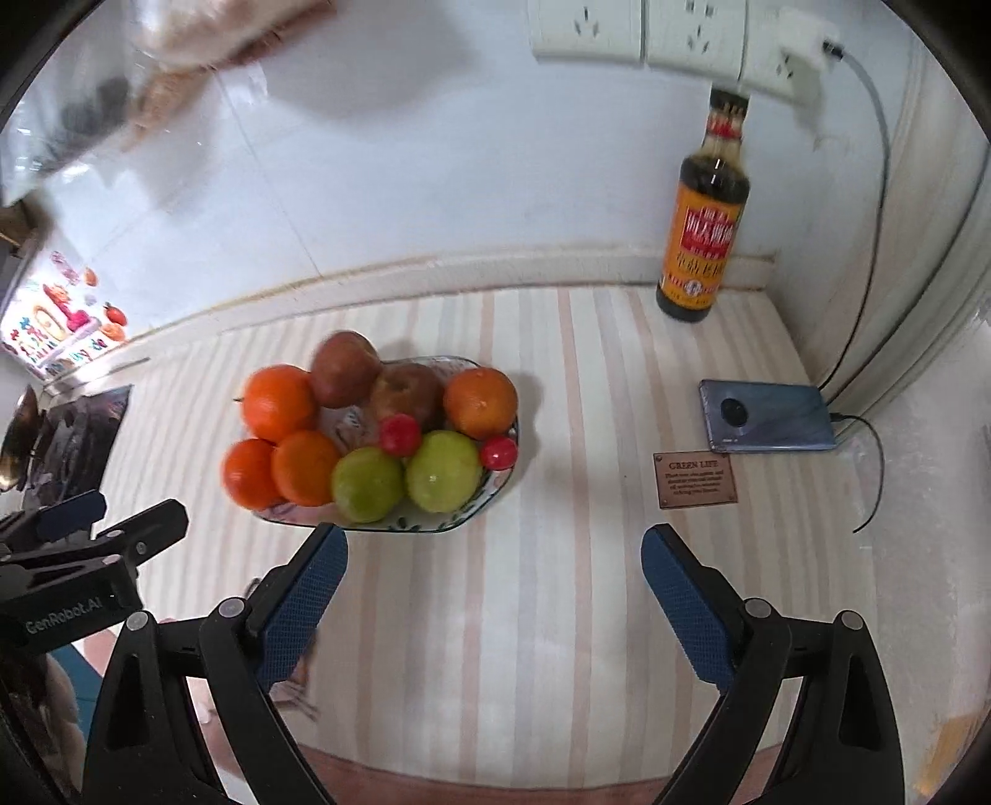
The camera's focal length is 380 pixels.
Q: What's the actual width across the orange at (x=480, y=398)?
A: The orange at (x=480, y=398): about 0.053 meters.
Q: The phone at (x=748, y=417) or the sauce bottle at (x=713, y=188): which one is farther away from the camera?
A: The phone, it's more distant.
